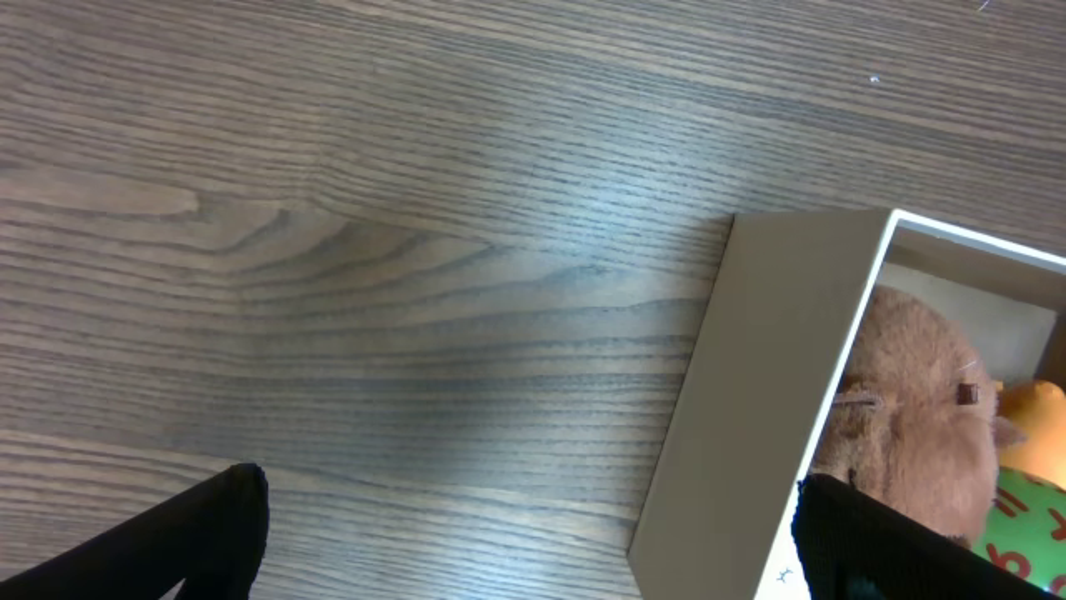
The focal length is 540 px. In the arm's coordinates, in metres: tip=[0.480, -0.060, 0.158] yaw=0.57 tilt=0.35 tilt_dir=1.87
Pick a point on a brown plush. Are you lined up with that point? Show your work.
Brown plush: at (911, 432)
Where the gripper would land: (500, 330)
Error right in the image ≈ 0.126 m
Error up in the image ≈ -0.016 m
Image right, in the arm's axes = (cos(yaw), sin(yaw)) = (cos(0.57), sin(0.57)) = (0.842, 0.540)
Image up, in the arm's axes = (-sin(yaw), cos(yaw)) = (-0.540, 0.842)
Move = error right × image right + error up × image up = 0.126 × (0.842, 0.540) + (-0.016) × (-0.540, 0.842) = (0.115, 0.055) m
New position = tip + move = (0.480, -0.060) + (0.115, 0.055) = (0.595, -0.005) m
Length of the move = √(0.115² + 0.055²) = 0.127 m
Lined up (within 0.02 m)? 0.127 ≥ 0.02, so no
